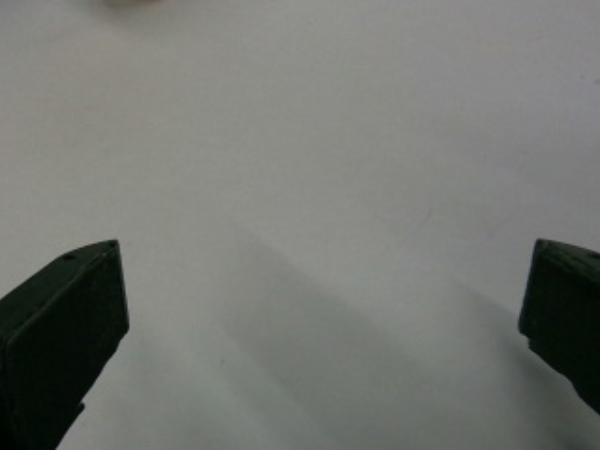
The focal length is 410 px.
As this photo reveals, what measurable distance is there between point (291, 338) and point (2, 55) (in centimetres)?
27.3

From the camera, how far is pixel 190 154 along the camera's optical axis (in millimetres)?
168

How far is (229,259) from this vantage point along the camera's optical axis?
0.137 meters

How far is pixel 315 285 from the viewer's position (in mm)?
126

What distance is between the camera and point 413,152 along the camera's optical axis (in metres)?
0.146

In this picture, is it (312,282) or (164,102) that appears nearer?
(312,282)

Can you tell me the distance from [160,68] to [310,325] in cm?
16.0

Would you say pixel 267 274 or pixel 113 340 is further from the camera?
pixel 267 274

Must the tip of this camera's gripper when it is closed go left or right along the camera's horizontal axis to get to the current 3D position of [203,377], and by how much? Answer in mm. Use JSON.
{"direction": "left", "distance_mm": 33}

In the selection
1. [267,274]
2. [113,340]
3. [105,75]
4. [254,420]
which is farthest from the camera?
[105,75]

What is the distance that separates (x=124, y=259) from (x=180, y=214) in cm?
2.6

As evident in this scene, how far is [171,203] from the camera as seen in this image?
15.6 cm

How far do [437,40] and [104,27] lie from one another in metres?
0.197

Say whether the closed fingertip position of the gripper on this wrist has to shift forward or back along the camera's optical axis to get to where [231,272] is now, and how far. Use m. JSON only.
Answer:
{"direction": "forward", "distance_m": 0.022}

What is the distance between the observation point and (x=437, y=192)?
13.6 centimetres

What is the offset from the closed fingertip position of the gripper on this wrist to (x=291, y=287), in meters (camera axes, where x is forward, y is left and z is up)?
(0.015, 0.007, -0.013)

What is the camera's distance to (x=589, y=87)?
146mm

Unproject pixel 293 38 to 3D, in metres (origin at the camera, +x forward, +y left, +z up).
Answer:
(0.197, 0.003, 0.091)

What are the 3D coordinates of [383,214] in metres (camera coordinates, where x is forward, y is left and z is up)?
(0.135, -0.027, 0.003)

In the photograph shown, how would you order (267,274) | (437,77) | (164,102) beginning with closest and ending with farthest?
1. (267,274)
2. (437,77)
3. (164,102)

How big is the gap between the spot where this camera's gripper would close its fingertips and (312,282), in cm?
1.8

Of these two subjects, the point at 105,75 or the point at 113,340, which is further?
the point at 105,75

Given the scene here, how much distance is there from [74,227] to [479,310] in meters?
0.149

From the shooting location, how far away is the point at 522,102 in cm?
14.9

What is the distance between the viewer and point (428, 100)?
0.158 metres

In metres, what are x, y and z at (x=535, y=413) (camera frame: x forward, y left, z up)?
(0.098, -0.056, -0.045)

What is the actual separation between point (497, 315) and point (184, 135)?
137 millimetres
